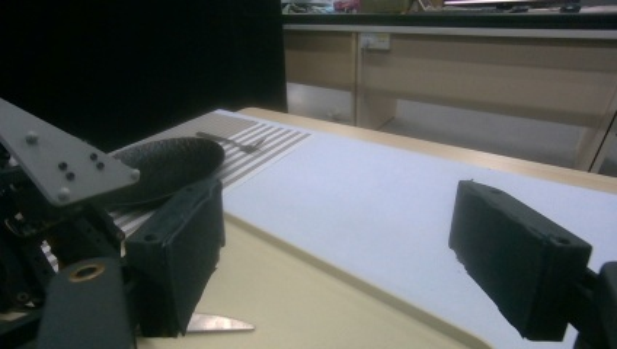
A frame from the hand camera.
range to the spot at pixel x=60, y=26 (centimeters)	60.4
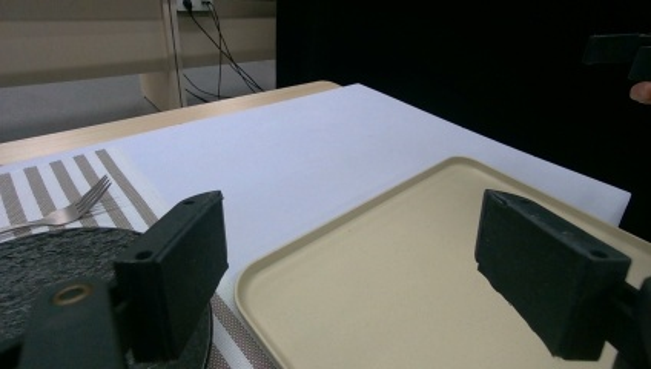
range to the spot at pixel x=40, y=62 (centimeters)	113.9
